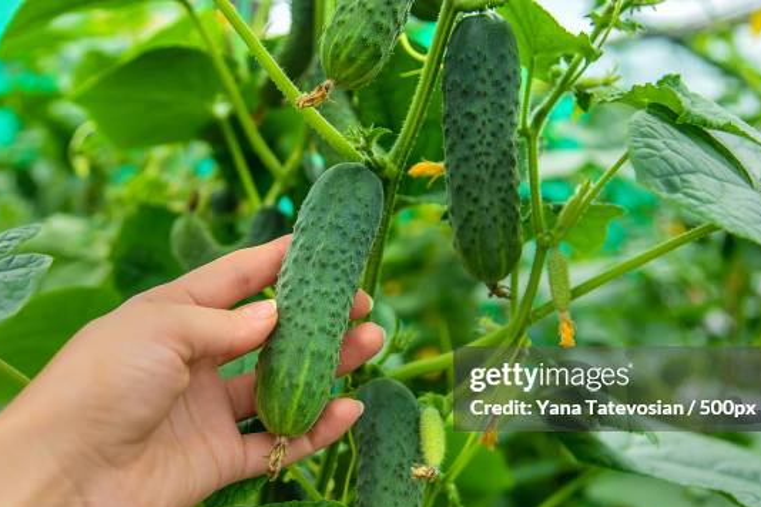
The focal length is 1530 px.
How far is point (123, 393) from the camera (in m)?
0.57
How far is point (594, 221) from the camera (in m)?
0.79
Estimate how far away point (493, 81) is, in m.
0.62
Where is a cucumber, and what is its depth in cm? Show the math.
Pixel: (317, 301)
Endpoints: (271, 472), (354, 164)
Apparent size = √((354 − 271)² + (472 − 164)²) = 319 px
True size ≈ 12.3 cm
Distance = focal length × true size ÷ apparent size = 1530 × 12.3 ÷ 319 = 59.0 cm
